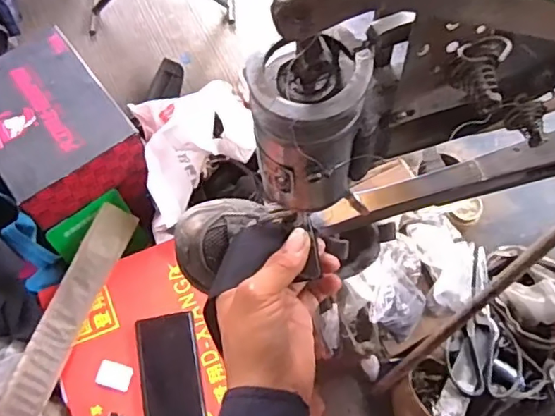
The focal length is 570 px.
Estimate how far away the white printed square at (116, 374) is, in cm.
70.7
